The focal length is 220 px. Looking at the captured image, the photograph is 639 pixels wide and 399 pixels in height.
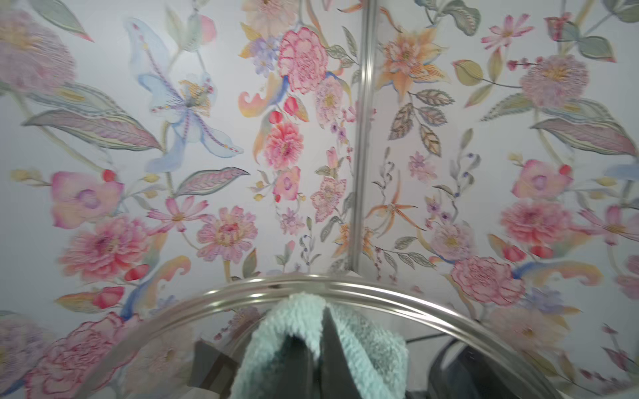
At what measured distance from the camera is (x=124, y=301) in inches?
16.58

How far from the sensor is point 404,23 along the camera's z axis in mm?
646

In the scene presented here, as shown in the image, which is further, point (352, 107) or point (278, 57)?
point (352, 107)

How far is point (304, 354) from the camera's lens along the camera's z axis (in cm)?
6.9

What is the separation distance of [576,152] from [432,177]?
11.16 inches

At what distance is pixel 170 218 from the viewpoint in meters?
0.447

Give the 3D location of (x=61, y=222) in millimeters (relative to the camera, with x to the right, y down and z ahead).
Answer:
(-389, 40, 341)

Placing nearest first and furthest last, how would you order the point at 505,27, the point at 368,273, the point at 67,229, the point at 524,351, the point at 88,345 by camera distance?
the point at 67,229 < the point at 88,345 < the point at 505,27 < the point at 524,351 < the point at 368,273

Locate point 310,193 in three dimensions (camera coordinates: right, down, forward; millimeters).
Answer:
(-19, -3, 711)

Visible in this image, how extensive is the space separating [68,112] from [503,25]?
2.731 ft

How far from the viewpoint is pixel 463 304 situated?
66.6 cm

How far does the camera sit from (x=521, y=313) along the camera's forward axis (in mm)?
570

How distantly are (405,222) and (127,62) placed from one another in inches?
30.59

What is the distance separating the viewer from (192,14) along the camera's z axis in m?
0.405

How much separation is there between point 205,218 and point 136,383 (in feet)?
1.121

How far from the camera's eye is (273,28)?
512mm
